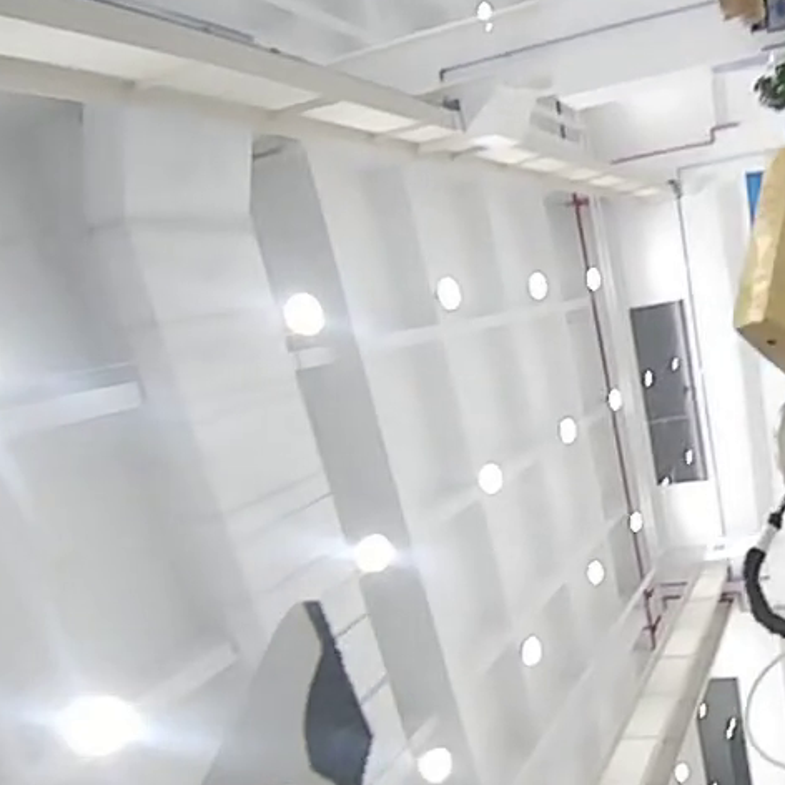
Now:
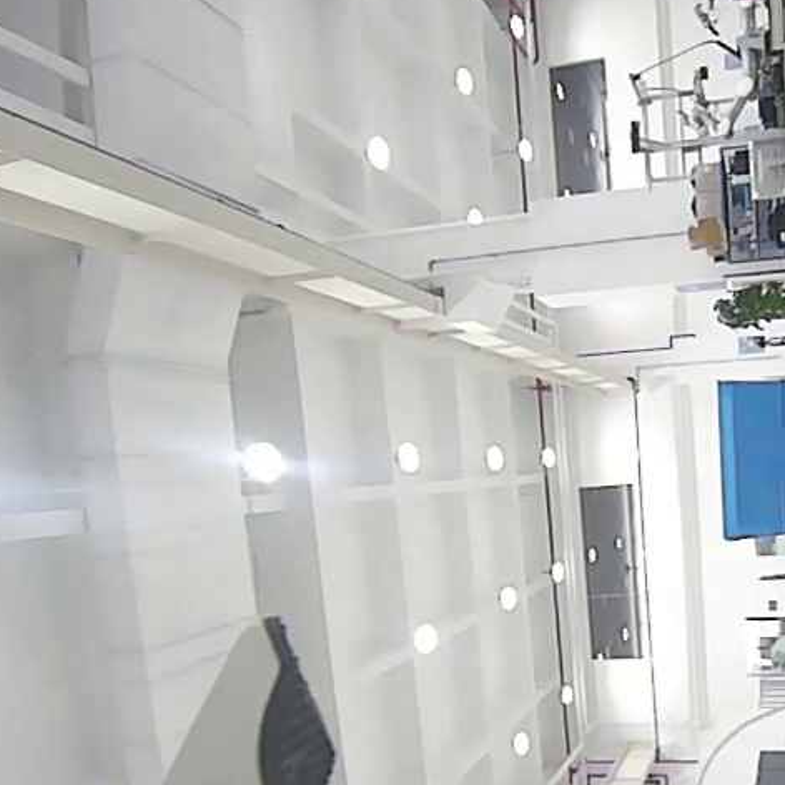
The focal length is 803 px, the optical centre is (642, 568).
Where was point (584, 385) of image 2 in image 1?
[623, 194]
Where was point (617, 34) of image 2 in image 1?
out of view
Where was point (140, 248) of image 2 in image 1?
[135, 97]
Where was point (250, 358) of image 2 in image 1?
[271, 203]
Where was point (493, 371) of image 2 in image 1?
[524, 189]
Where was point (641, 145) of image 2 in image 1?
out of view
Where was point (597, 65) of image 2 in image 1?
out of view
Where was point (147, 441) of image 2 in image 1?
[181, 308]
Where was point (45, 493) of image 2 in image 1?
[92, 374]
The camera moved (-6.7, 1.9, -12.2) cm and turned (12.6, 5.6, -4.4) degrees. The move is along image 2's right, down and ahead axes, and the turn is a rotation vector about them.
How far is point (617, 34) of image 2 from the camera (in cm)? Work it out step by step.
Match in image 1: out of view, so can't triangulate
Depth: about 740.1 cm
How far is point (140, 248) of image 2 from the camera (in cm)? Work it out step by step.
Match in image 1: (135, 97)
Lens distortion: too large to triangulate
Depth: about 361.2 cm
